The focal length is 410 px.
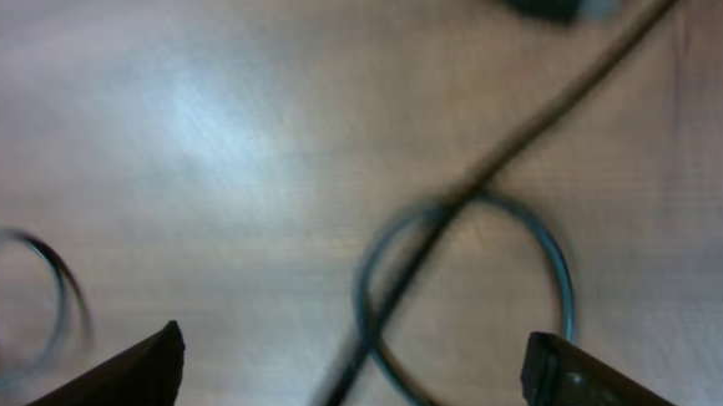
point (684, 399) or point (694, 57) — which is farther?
point (684, 399)

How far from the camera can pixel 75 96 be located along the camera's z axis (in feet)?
0.778

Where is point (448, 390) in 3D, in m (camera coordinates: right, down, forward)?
(0.043, 0.093, 0.200)

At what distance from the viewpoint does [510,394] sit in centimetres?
19.1

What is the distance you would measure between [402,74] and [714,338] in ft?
0.553

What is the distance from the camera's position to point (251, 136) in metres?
0.208

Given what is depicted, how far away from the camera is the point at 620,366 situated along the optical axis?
6.88 inches

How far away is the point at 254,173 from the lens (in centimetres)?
21.1

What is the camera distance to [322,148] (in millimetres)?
198

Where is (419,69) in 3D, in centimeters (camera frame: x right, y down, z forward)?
(2.5, -5.9, 17.8)

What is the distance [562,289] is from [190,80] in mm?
209

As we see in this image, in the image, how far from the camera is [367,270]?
20.2cm

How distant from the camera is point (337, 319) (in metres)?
0.211

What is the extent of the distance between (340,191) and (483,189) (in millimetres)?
67

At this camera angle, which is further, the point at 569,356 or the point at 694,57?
the point at 694,57

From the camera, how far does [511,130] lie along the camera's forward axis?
17.1cm

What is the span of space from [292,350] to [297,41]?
0.532ft

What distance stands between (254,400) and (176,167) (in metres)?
0.143

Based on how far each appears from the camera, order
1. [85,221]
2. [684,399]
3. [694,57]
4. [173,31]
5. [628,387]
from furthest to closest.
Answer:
[85,221] → [173,31] → [684,399] → [694,57] → [628,387]

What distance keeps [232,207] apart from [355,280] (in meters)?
0.078

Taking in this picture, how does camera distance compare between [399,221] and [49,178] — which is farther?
[49,178]

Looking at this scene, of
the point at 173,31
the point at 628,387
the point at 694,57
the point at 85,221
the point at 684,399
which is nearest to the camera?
the point at 628,387

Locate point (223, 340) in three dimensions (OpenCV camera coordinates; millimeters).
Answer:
(-81, 81, 236)
